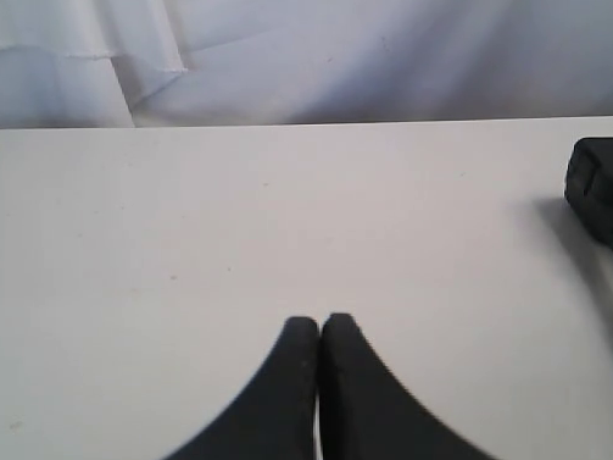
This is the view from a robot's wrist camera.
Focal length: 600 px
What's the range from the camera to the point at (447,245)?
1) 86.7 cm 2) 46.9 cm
2) 46.9 cm
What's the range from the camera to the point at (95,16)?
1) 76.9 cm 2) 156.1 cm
1) 76.9 cm
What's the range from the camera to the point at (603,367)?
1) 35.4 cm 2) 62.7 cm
1) 35.4 cm
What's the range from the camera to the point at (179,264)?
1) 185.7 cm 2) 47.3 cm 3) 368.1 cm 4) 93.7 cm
2) 47.3 cm
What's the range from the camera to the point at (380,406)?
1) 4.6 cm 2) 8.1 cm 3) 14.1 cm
2) 8.1 cm
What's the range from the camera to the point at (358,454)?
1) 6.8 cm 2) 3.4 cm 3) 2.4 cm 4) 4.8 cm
1) 6.8 cm
